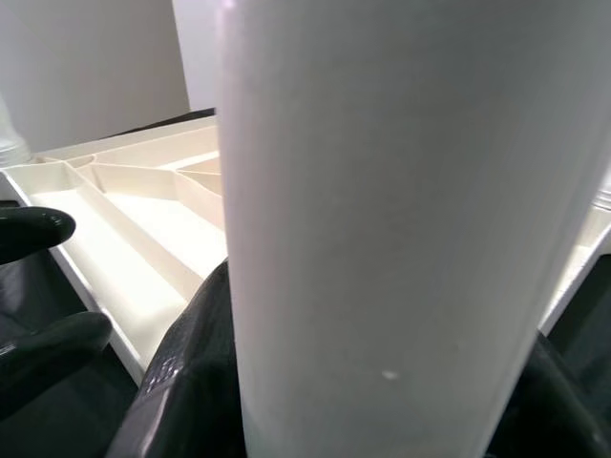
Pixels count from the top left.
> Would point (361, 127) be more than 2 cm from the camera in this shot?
Yes.
